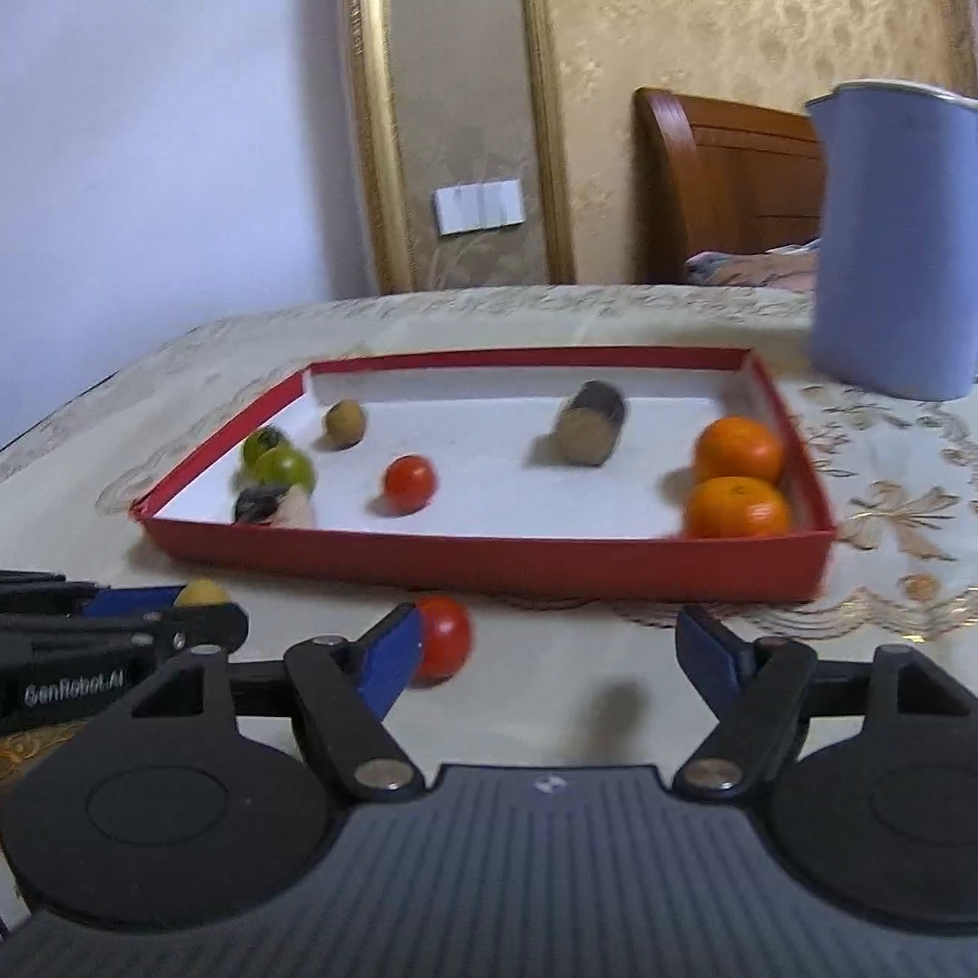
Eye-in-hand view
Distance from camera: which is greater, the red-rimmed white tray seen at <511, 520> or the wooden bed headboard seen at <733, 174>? wooden bed headboard
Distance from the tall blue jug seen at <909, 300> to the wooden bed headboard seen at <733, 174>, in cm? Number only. 106.4
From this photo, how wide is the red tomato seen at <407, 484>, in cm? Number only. 2.7
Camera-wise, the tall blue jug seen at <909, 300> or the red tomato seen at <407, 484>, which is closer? red tomato
